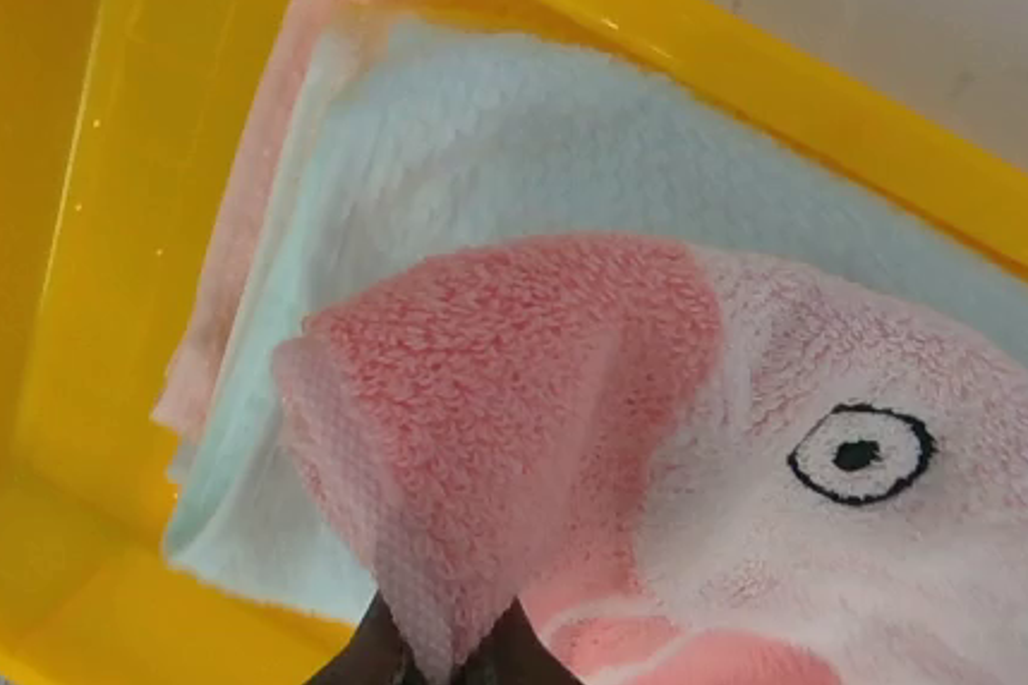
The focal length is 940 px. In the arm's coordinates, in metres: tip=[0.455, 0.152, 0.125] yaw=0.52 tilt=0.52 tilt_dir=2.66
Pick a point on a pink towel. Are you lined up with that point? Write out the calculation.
Pink towel: at (815, 535)
Spot straight below the gripper: (580, 361)
Error right in the image ≈ 0.055 m
Error up in the image ≈ 0.007 m, ignoring height (the point only appears below the landing spot because of the viewpoint)
Image right, in the arm's axes = (cos(yaw), sin(yaw)) = (cos(0.52), sin(0.52)) = (0.868, 0.497)
Image up, in the arm's axes = (-sin(yaw), cos(yaw)) = (-0.497, 0.868)
Move = error right · image right + error up · image up = 0.055 · (0.868, 0.497) + 0.007 · (-0.497, 0.868) = (0.044, 0.033) m
Goal = tip + move = (0.455, 0.152) + (0.044, 0.033) = (0.499, 0.185) m
Length of the move = √(0.044² + 0.033²) = 0.055 m
Lined up (within 0.02 m)? 0.055 ≥ 0.02, so no
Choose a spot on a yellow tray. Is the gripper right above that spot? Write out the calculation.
Yellow tray: at (70, 44)
Spot straight below the gripper: (580, 361)
Error right in the image ≈ -0.131 m
Error up in the image ≈ 0.076 m
Image right, in the arm's axes = (cos(yaw), sin(yaw)) = (cos(0.52), sin(0.52)) = (0.868, 0.497)
Image up, in the arm's axes = (-sin(yaw), cos(yaw)) = (-0.497, 0.868)
Move = error right · image right + error up · image up = -0.131 · (0.868, 0.497) + 0.076 · (-0.497, 0.868) = (-0.151, 0.001) m
Goal = tip + move = (0.455, 0.152) + (-0.151, 0.001) = (0.304, 0.153) m
Length of the move = √((-0.151)² + 0.001²) = 0.151 m
Lined up (within 0.02 m)? 0.151 ≥ 0.02, so no
